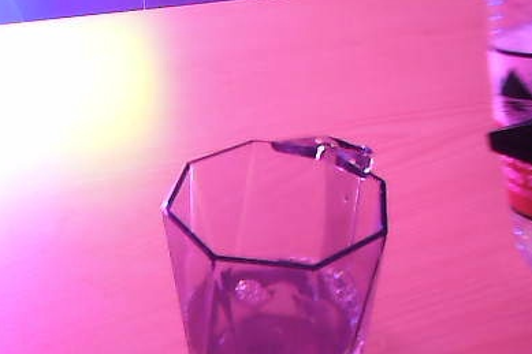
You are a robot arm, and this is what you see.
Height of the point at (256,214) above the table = 7.1 centimeters
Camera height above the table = 23.1 centimeters
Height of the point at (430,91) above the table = 0.0 centimeters
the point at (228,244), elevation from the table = 5.7 centimeters
